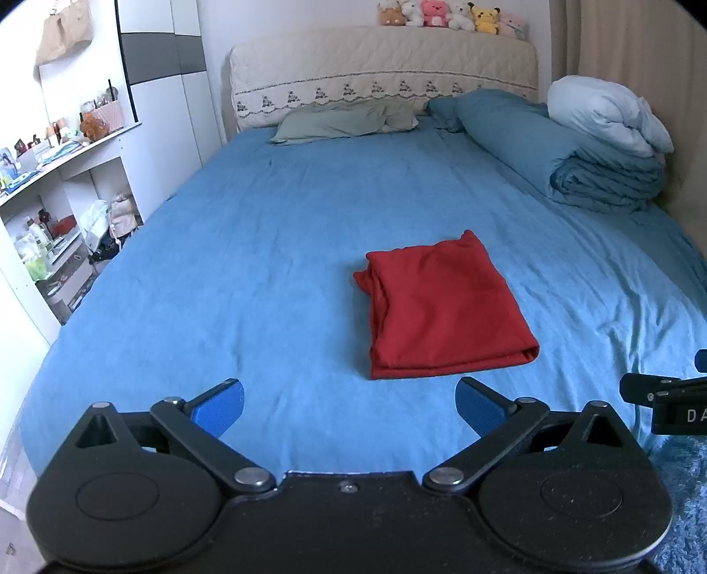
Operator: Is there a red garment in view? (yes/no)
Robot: Yes.
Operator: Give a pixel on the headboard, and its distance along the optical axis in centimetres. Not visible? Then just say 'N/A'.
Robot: column 380, row 80, 146.5 cm
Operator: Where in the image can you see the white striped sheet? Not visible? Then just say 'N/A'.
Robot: N/A
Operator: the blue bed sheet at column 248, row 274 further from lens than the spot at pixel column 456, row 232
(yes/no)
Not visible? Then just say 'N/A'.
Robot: No.
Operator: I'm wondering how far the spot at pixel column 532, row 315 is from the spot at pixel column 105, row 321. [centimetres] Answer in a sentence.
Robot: The straight-line distance between the spot at pixel column 105, row 321 and the spot at pixel column 532, row 315 is 64.7 cm.
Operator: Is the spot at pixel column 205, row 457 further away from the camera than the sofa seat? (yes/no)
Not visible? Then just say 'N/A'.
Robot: N/A
